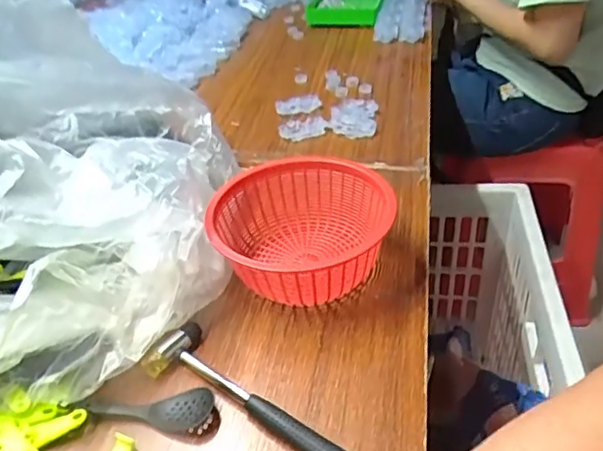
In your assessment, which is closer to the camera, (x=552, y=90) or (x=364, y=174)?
(x=364, y=174)

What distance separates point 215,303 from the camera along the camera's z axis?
570 mm

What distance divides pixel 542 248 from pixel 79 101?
2.146 feet

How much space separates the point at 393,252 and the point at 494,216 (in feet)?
1.578

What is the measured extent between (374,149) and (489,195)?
0.326m

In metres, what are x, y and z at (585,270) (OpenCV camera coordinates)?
(0.653, 0.103, 1.311)

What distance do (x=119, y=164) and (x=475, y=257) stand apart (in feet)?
2.560

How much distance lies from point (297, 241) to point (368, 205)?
0.310 feet

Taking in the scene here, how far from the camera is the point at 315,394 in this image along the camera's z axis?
0.477 metres

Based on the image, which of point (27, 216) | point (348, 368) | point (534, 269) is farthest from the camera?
point (534, 269)

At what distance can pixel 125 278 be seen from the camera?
523 mm

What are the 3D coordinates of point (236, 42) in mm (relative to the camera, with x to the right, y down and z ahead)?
(-124, -350, 1089)

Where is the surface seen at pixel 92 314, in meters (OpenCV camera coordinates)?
(-0.179, 0.077, 0.489)

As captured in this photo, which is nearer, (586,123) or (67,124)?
(67,124)

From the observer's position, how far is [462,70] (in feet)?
3.765

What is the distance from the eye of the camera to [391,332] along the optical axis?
1.717 ft

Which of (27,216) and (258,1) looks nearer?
(27,216)

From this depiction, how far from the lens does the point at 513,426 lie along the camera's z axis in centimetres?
32.4

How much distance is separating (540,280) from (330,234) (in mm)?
395

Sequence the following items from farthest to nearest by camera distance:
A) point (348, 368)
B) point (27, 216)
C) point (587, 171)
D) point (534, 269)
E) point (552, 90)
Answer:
point (587, 171) > point (552, 90) > point (534, 269) > point (348, 368) > point (27, 216)

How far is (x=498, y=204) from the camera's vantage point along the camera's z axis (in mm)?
1004

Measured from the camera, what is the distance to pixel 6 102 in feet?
1.838

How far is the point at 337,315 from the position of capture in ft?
1.785
